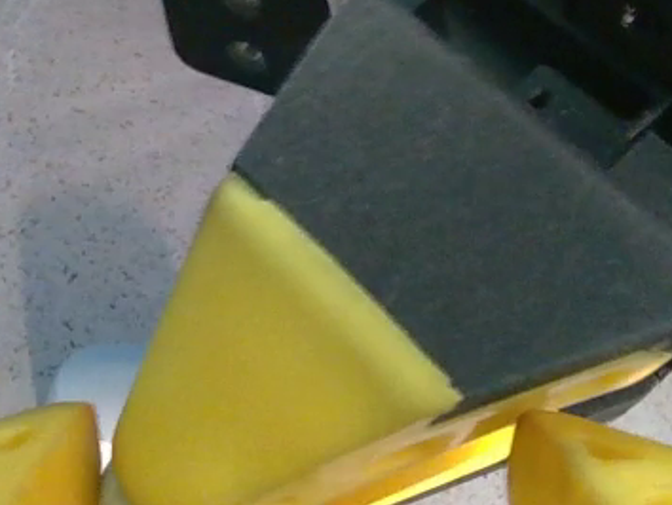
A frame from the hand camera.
1. Which is more close to camera, the spot at x=435, y=281 or the spot at x=120, y=143?
the spot at x=435, y=281
2. Please tell me the depth of the spot at x=346, y=371 as seen from the camera. Give it in centimetres.
7.4 centimeters
3. Say the depth of the spot at x=183, y=299. Give it in centimetres.
8.3 centimeters
4. I'm wondering how far the spot at x=435, y=281 is from the spot at x=346, y=371. Give it in centimetres.
1.3 centimeters
5. How far is the spot at x=475, y=392 from where the picture was taken, in centimetres?
7.2 centimeters
